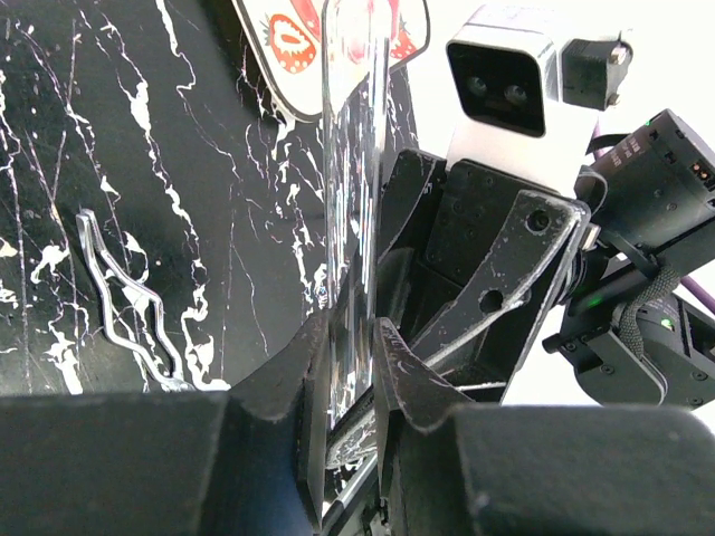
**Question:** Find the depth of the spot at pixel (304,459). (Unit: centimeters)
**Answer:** approximately 7.7cm

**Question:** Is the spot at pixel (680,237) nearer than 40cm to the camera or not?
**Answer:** yes

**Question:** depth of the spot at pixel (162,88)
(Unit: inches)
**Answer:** approximately 10.4in

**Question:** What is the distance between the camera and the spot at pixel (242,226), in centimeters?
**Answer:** approximately 31.7cm

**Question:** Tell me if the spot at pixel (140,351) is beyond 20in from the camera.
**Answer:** no

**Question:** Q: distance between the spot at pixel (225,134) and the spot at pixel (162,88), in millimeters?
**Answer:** approximately 51mm

